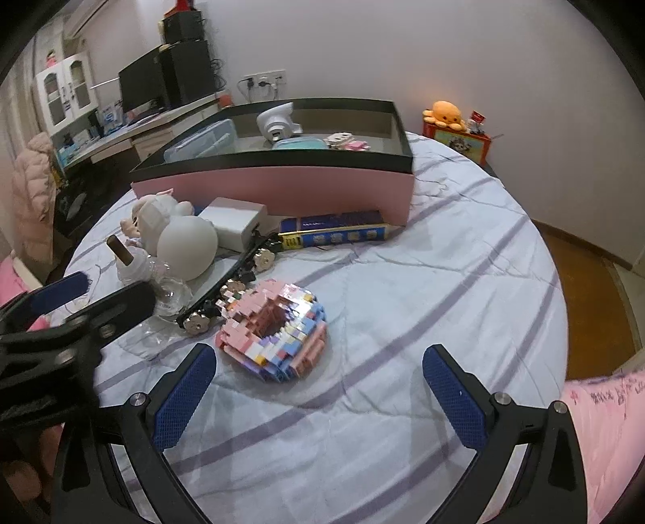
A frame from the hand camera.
**Question:** Checking: how far is the spot at (203, 84) from the spot at (468, 454)?
a: 1.556 m
b: 2.841 m
**Answer:** a: 1.556 m

**Question:** Checking: how far is the spot at (115, 219) from my camera right now?
a: 0.459 m
b: 0.234 m
**Answer:** b: 0.234 m

**Question:** the spot at (517, 326) further than 0.063 m from cam
a: Yes
b: No
**Answer:** a: Yes

**Question:** At what distance from the camera does the spot at (480, 110) appear?
a: 0.862 m
b: 1.937 m
c: 1.292 m
**Answer:** a: 0.862 m

**Question:** Is the spot at (136, 304) more in the foreground than the spot at (405, 355)?
a: Yes
b: No
**Answer:** a: Yes

